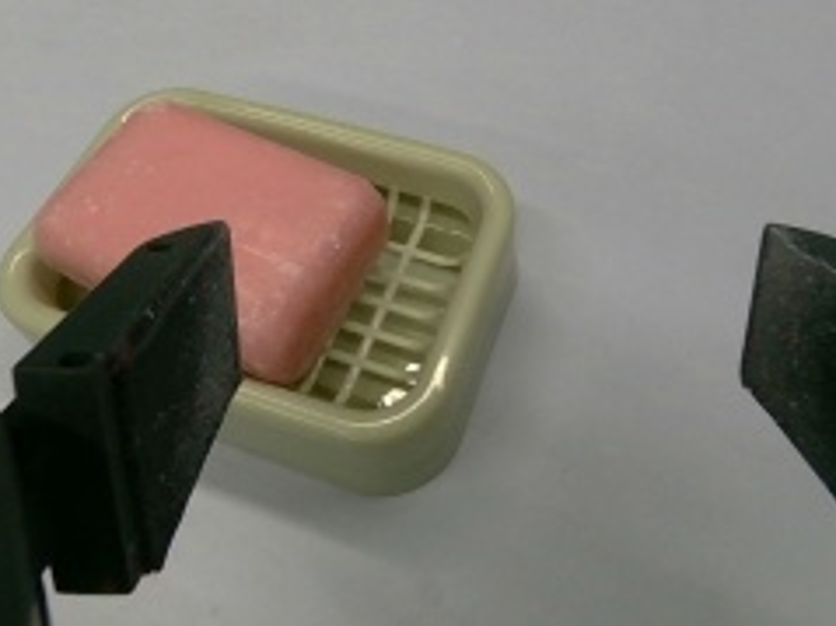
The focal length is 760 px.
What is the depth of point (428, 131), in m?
0.252
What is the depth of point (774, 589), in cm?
17.0
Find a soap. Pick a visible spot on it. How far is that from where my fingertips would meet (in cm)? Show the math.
Where the fingertips would meet: at (489, 288), depth ≈ 11.2 cm
Soap: at (180, 173), depth ≈ 18.9 cm
Ahead = object depth - fingertip depth = 18.9 - 11.2 = 7.7 cm
Right of the fingertips ≈ -7.1 cm
Down from the fingertips ≈ -2.4 cm
Straight-line distance = sqrt(ahead^2 + right^2 + down^2) = sqrt(7.7^2 + (-7.1)^2 + (-2.4)^2) = 10.7 cm
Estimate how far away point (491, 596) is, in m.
0.173
